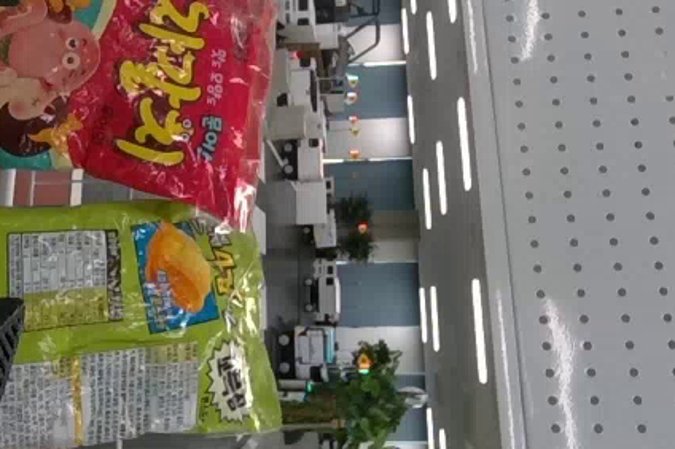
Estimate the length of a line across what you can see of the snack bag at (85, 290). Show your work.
Physical span ≈ 14.2 cm
Edges: (84, 445), (86, 206)
Span in the image = √((86 - 84)² + (445 - 206)²) = 239 px
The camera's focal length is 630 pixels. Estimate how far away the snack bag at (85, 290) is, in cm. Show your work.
Depth = focal length · physical span / span in the image = 630 · 14.2 / 239 = 37.4 cm
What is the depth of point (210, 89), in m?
0.42
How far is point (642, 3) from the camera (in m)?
0.44
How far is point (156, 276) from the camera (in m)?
0.39
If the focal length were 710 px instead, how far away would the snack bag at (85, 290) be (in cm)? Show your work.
Depth = focal length · physical span / span in the image = 710 · 14.2 / 239 = 42.2 cm
